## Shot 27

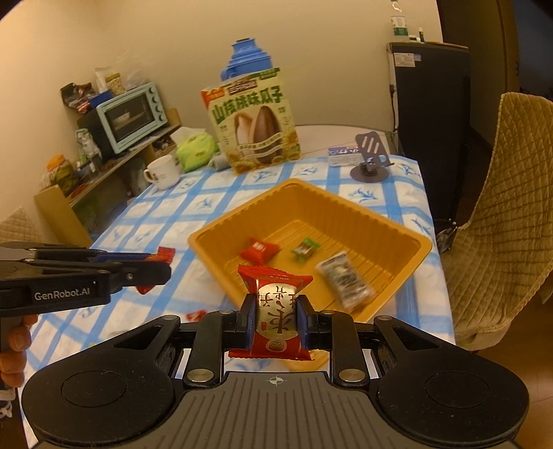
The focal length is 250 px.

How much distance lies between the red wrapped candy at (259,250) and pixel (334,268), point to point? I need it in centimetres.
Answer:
11.5 centimetres
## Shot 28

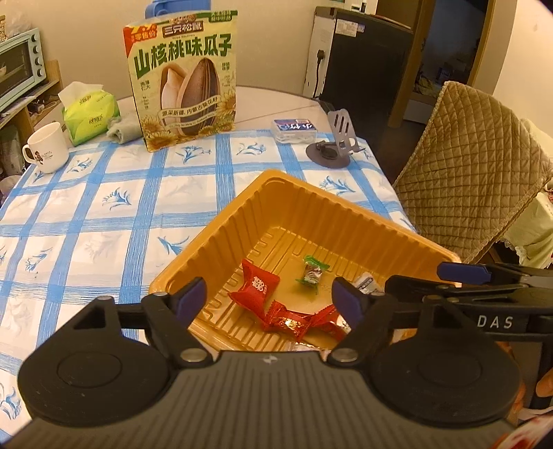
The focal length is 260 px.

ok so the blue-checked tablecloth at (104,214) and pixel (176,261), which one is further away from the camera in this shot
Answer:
the blue-checked tablecloth at (104,214)
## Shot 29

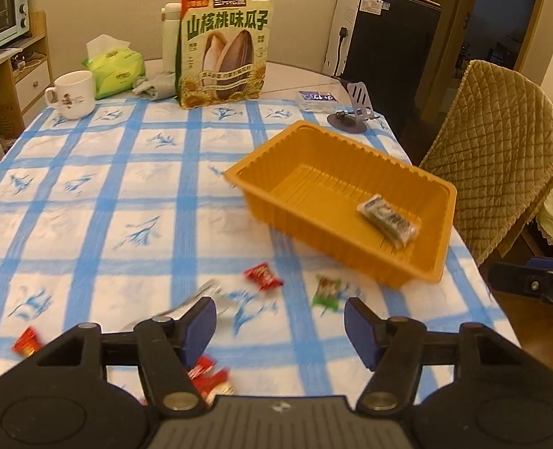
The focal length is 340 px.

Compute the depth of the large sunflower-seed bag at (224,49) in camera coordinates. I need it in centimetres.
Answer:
60.6 centimetres
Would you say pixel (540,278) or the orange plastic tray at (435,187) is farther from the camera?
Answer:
the orange plastic tray at (435,187)
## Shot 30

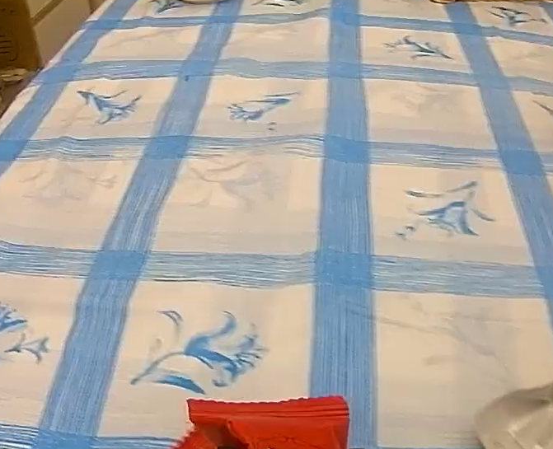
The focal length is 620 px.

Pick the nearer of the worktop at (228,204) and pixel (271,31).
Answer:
the worktop at (228,204)
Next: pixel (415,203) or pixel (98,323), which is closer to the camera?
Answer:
pixel (98,323)
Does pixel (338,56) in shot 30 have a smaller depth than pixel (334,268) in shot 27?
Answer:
no
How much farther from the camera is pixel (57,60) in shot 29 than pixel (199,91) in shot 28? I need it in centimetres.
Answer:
73.6 centimetres
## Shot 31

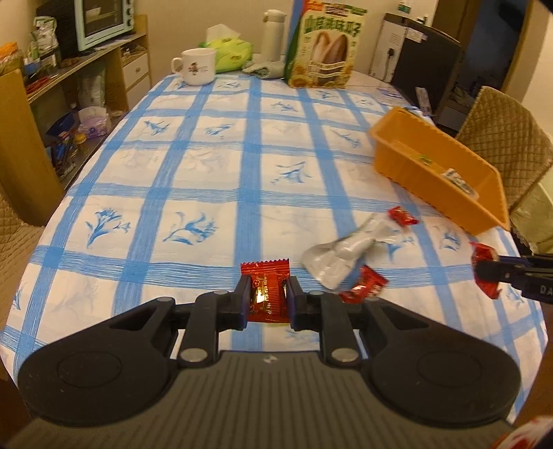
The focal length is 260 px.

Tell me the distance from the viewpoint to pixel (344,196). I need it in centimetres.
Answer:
34.7 centimetres
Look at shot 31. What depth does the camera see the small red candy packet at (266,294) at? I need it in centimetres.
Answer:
14.1 centimetres
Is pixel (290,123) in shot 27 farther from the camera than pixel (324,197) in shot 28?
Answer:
yes
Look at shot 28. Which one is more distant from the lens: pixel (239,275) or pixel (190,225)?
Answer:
pixel (190,225)
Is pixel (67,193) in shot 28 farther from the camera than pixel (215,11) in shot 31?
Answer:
no
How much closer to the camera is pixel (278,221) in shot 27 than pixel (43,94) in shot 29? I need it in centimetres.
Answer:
68.7 centimetres
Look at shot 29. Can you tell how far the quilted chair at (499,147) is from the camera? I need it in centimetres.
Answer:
77.7 centimetres
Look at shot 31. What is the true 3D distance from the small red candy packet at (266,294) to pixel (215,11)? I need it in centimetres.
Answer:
139.4 centimetres
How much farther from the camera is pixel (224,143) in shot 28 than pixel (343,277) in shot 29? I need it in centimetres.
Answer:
8.3 centimetres
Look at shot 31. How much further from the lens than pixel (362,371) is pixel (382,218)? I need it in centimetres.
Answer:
27.5 centimetres
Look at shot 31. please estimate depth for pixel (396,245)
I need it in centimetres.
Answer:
30.0 centimetres
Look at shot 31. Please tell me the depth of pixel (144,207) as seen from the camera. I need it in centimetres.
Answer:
29.3 centimetres
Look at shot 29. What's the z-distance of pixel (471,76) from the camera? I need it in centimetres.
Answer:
83.1 centimetres
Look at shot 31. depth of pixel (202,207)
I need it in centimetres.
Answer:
30.4 centimetres
